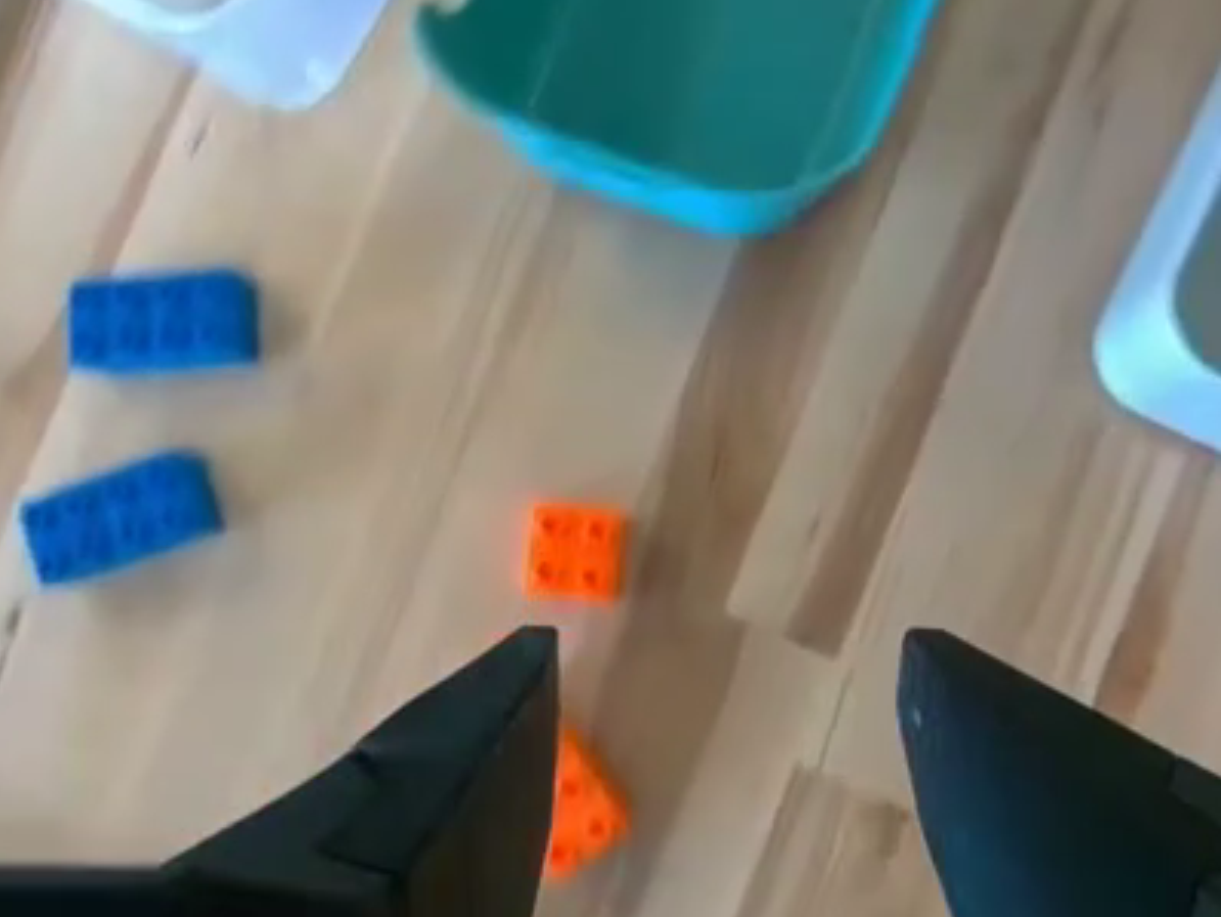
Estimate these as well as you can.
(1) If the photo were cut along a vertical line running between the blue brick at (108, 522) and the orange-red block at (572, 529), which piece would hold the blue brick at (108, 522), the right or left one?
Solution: left
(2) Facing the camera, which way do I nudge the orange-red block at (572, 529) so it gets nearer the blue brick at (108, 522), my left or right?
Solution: right
